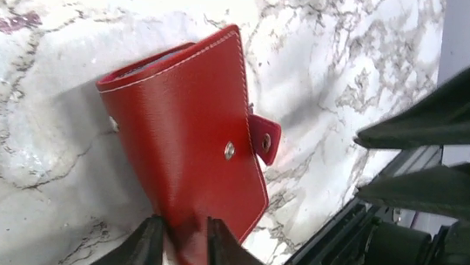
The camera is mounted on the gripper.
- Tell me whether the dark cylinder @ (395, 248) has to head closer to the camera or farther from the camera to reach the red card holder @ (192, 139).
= closer
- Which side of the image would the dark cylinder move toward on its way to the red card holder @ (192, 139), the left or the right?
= left
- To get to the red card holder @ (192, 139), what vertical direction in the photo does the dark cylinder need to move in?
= up
